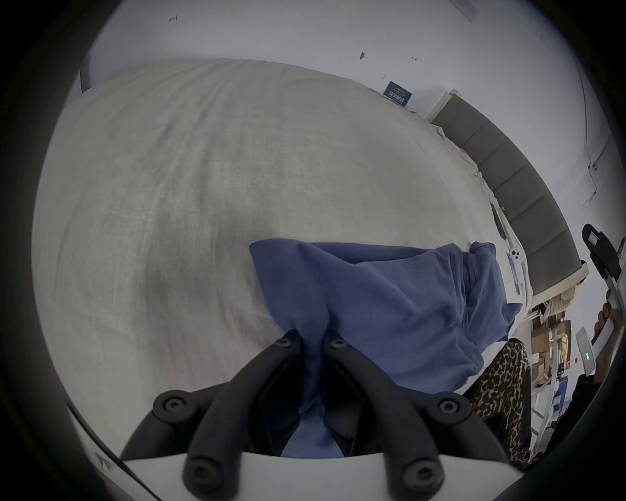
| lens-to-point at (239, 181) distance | 15.2 centimeters |
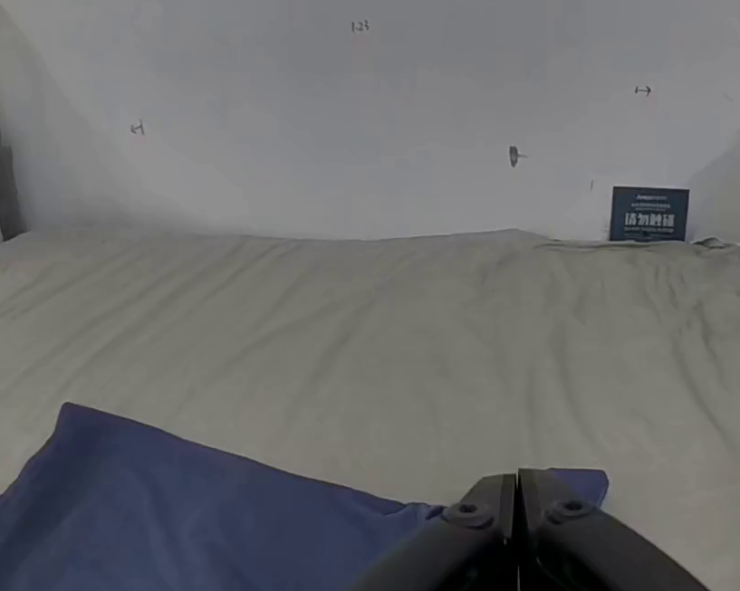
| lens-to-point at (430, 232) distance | 115.9 centimeters |
